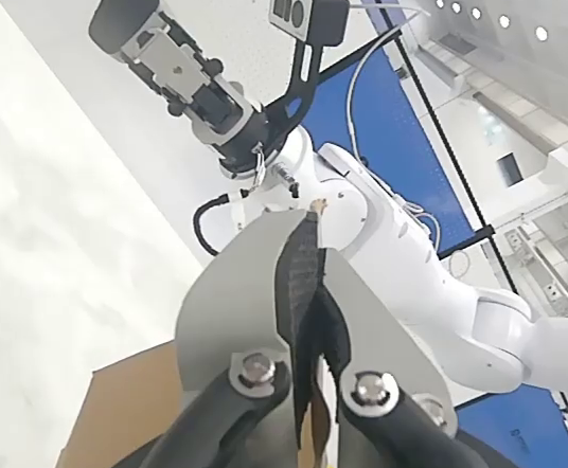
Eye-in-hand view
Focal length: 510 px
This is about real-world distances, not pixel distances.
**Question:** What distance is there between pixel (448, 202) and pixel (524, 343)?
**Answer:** The actual distance between pixel (448, 202) and pixel (524, 343) is close to 280 centimetres.

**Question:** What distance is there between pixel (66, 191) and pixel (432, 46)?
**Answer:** The actual distance between pixel (66, 191) and pixel (432, 46) is close to 772 centimetres.

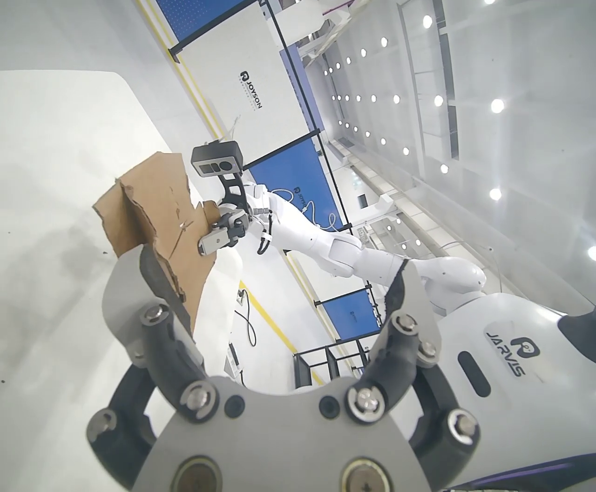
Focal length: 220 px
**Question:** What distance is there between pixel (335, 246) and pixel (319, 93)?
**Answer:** The actual distance between pixel (335, 246) and pixel (319, 93) is close to 744 centimetres.

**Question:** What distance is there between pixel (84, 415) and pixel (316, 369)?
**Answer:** The actual distance between pixel (84, 415) and pixel (316, 369) is close to 308 centimetres.

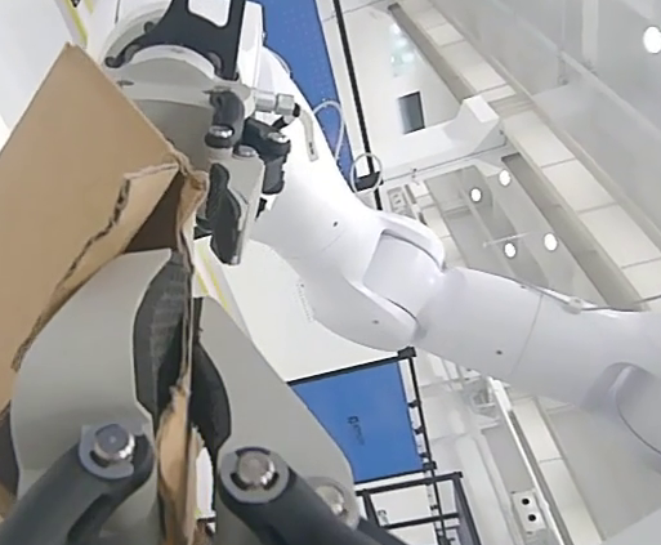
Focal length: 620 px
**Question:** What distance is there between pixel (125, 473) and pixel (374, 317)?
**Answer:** The actual distance between pixel (125, 473) and pixel (374, 317) is close to 46 centimetres.

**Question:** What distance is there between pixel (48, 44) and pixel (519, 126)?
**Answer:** The actual distance between pixel (48, 44) and pixel (519, 126) is close to 513 centimetres.

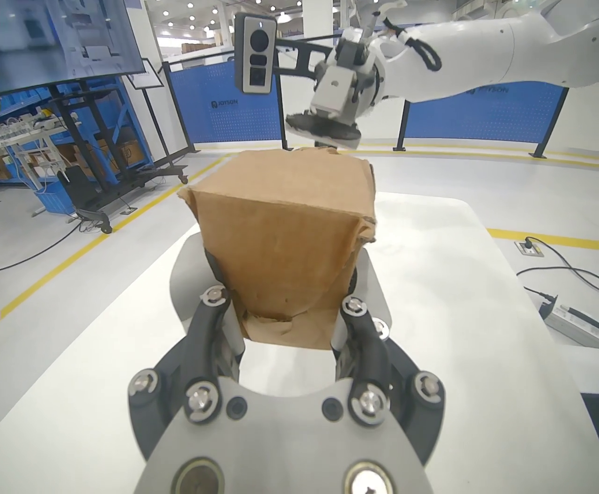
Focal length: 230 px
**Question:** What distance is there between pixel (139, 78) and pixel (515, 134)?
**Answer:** The actual distance between pixel (139, 78) and pixel (515, 134) is close to 388 centimetres.

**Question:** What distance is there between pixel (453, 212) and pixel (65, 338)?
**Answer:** The actual distance between pixel (453, 212) and pixel (65, 338) is close to 158 centimetres.

